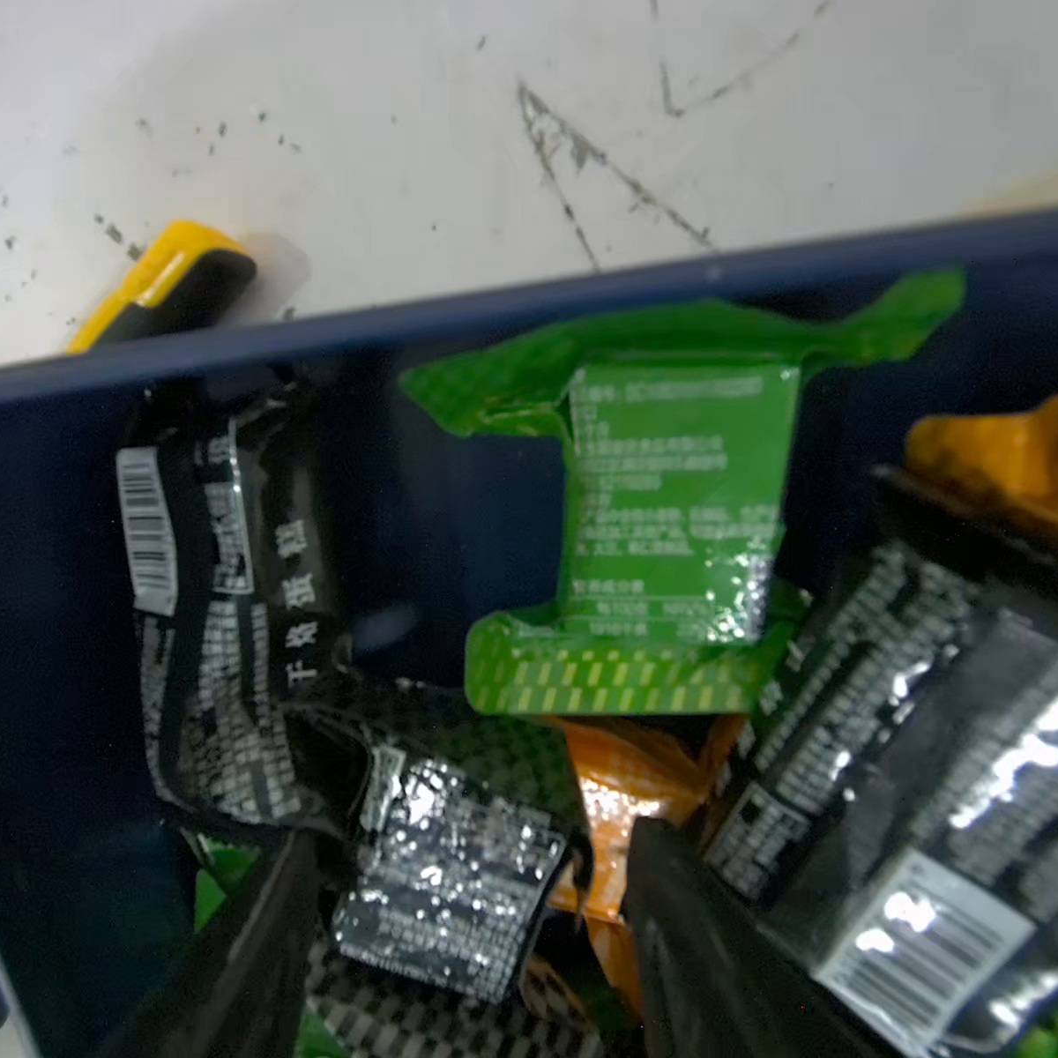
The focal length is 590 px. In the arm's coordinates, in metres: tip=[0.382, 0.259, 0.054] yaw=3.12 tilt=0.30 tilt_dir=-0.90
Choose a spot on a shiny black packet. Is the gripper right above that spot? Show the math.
Shiny black packet: at (444, 880)
Where the gripper would land: (469, 858)
Offset right in the image: about -0.003 m
Offset up in the image: about -0.001 m
Image right, in the arm's axes = (cos(yaw), sin(yaw)) = (cos(3.12), sin(3.12)) = (-1.000, 0.022)
Image up, in the arm's axes = (-sin(yaw), cos(yaw)) = (-0.022, -1.000)
Move = offset right * image right + offset up * image up = -0.003 * (-1.000, 0.022) + (-0.001) * (-0.022, -1.000) = (0.003, 0.001) m
Goal = tip + move = (0.382, 0.259) + (0.003, 0.001) = (0.385, 0.260) m
Distance to move = sqrt(0.003^2 + 0.001^2) = 0.003 m
Lined up (within 0.02 m)? 0.003 < 0.02, so yes
